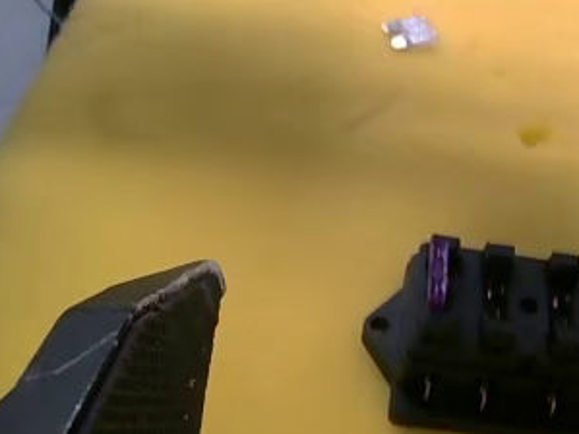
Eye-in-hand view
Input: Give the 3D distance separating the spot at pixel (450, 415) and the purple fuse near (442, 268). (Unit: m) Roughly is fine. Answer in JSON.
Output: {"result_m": 0.04}
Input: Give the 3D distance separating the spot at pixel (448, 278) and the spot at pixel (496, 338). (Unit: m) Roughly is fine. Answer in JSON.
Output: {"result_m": 0.02}
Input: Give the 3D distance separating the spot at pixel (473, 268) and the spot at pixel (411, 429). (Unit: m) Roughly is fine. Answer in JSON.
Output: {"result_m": 0.04}
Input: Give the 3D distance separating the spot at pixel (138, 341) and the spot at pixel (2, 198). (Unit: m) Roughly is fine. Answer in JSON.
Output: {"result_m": 0.19}
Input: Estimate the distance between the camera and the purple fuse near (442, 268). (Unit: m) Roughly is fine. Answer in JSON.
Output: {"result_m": 0.18}
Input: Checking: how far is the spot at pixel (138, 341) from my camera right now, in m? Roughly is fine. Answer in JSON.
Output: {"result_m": 0.08}
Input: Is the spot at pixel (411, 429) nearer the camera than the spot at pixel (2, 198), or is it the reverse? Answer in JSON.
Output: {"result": "spot at pixel (411, 429)"}
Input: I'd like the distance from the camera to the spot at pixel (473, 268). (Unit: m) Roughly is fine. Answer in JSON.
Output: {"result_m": 0.19}
